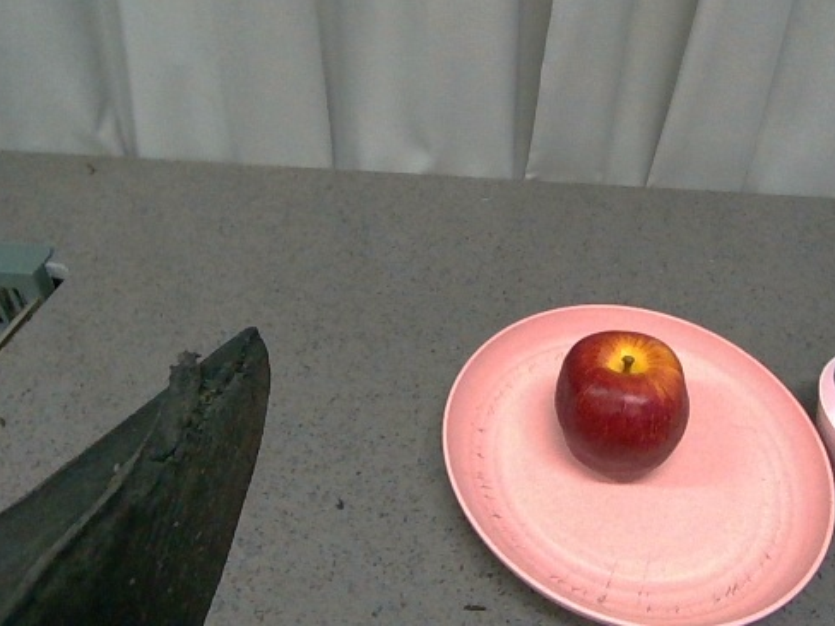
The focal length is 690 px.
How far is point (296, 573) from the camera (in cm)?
35.2
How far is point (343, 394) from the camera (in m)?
0.454
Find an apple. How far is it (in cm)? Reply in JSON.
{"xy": [623, 399], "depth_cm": 36.5}
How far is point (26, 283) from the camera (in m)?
0.555
